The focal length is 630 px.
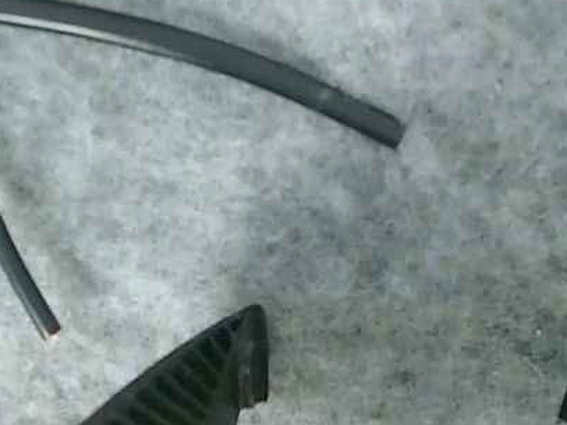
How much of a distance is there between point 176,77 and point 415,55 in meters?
0.04

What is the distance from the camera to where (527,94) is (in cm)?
11.1

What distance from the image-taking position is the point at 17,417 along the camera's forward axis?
125 millimetres

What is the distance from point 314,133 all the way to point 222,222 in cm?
2.4

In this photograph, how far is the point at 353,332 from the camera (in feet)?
0.39

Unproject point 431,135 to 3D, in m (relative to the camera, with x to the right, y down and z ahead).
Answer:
(0.027, -0.014, 0.112)

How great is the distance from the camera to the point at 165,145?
114 millimetres

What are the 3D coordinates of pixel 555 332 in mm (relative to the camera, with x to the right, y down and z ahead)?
(53, 23, 119)

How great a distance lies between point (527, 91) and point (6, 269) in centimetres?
9.8

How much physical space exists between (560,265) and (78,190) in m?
0.09

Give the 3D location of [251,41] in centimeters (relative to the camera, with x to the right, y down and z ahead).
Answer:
(-0.5, -3.0, 11.0)

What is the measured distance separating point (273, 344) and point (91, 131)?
0.170 ft

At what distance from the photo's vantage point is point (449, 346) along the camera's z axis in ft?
0.39

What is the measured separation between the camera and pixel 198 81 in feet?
0.37

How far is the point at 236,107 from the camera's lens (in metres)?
0.11

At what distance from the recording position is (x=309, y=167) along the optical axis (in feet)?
0.38

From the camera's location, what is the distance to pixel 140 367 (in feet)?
0.40
